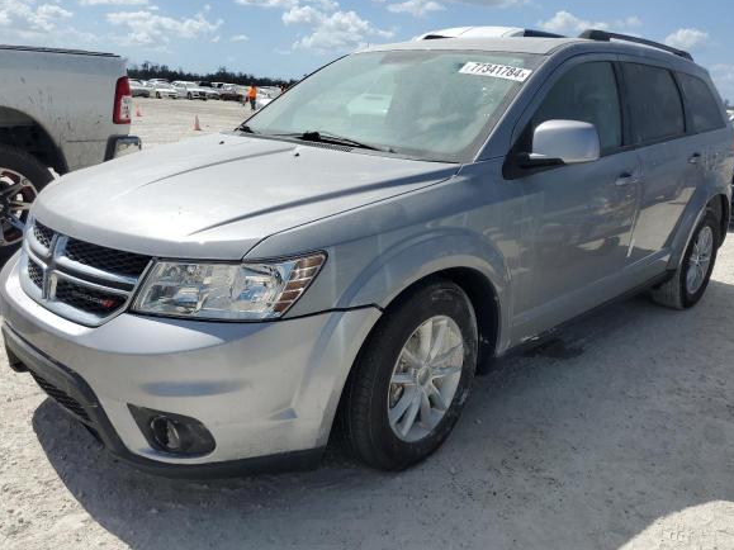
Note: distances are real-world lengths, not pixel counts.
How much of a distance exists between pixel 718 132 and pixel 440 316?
3.45 meters

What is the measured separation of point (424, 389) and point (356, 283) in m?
0.70

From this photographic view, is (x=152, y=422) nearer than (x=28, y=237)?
Yes

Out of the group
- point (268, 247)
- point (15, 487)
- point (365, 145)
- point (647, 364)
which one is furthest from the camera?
point (647, 364)

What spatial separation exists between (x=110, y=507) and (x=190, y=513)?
30 cm

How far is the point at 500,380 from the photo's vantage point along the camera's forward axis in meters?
3.99

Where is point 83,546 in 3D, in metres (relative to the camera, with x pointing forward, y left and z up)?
(2.49, 0.97, -0.93)

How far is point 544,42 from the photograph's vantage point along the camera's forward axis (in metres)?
3.73

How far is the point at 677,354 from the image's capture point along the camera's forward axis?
4534 mm

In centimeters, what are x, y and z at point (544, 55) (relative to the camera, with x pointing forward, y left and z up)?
(354, -88, 109)

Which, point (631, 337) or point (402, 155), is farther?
point (631, 337)

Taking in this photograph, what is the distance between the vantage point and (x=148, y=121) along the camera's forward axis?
84.2 ft

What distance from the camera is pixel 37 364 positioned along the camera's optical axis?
8.70 feet

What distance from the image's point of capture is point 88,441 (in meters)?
3.13

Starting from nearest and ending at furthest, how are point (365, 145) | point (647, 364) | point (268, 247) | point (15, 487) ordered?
point (268, 247) → point (15, 487) → point (365, 145) → point (647, 364)

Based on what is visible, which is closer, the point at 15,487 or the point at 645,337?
the point at 15,487

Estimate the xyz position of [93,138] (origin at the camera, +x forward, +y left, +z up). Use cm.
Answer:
(569, 216, 107)

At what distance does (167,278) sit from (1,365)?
6.50 ft

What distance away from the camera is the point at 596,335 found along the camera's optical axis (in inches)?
188

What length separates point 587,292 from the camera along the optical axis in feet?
12.8

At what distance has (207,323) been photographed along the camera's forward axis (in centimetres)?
235

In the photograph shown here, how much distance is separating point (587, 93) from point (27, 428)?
3188mm

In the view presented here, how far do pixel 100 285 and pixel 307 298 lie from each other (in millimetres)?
724
